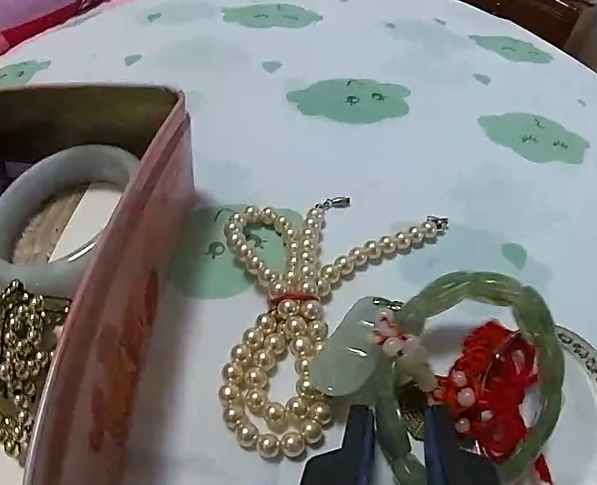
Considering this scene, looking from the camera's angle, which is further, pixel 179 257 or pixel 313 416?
pixel 179 257

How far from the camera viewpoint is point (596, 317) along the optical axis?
14.6 cm

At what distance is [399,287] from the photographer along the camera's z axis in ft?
0.501

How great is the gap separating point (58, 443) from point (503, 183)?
20.1 cm

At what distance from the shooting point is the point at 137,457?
0.110m

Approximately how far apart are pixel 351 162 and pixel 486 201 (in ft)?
0.207

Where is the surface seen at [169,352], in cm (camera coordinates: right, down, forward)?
(-4.2, 3.3, 13.3)

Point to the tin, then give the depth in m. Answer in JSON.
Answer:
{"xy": [104, 357], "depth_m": 0.100}

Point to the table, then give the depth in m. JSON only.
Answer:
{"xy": [462, 49], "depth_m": 0.280}

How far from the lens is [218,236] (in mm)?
165

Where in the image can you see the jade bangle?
[534, 314]

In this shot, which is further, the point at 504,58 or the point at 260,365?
the point at 504,58

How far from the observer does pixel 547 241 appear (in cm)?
17.1

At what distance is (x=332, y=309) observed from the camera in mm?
145

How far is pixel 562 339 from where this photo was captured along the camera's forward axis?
0.136 meters

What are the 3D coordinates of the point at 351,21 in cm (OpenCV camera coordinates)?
(3.0, -16.1, 29.1)

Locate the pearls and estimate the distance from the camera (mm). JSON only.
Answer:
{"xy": [276, 364], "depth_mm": 130}

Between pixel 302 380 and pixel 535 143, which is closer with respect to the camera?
pixel 302 380

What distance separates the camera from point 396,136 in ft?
0.685

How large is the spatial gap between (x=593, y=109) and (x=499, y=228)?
16.9cm

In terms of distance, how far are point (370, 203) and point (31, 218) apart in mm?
145
